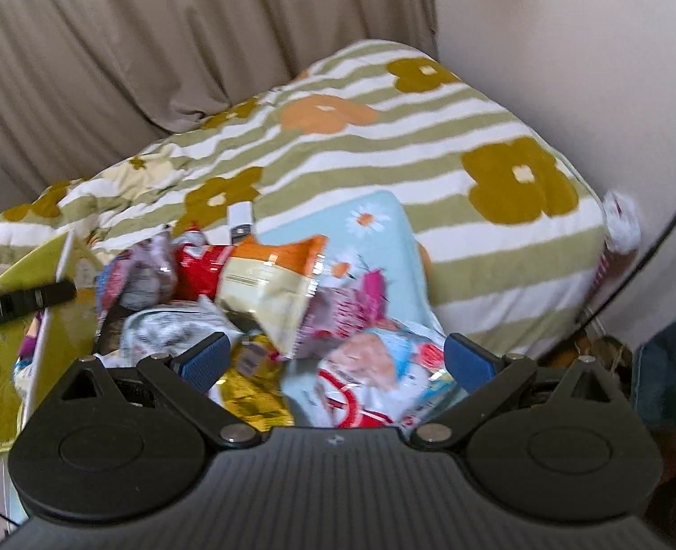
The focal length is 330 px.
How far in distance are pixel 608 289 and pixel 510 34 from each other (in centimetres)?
80.5

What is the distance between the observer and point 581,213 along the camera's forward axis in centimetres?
52.4

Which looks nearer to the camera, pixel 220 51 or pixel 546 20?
pixel 546 20

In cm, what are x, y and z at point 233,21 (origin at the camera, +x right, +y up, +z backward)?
(-39.3, 94.6, -93.7)

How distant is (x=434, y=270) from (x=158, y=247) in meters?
0.430

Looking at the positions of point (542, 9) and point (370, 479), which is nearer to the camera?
point (370, 479)

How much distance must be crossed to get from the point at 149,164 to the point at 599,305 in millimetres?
1502

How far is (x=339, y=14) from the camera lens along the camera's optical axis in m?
1.036

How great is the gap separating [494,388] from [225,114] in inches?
52.47

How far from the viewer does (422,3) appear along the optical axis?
3.256 ft

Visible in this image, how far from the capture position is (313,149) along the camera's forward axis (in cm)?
74.9

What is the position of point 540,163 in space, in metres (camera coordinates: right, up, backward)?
(0.448, 0.241, -0.608)

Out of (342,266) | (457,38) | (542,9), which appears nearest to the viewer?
(342,266)

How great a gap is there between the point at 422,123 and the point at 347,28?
0.717m

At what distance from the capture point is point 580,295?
1.791 ft

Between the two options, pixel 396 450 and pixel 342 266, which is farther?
pixel 342 266

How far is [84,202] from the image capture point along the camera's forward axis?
822 millimetres

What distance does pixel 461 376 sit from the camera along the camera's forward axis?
0.375 ft

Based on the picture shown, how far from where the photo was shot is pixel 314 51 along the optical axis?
1.143m

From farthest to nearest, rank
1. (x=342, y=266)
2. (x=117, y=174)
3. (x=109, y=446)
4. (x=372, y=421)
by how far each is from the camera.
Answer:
(x=117, y=174), (x=342, y=266), (x=372, y=421), (x=109, y=446)

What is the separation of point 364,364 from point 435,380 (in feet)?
0.165

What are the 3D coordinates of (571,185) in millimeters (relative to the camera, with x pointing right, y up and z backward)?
(500, 183, -564)

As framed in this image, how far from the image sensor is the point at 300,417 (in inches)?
11.01
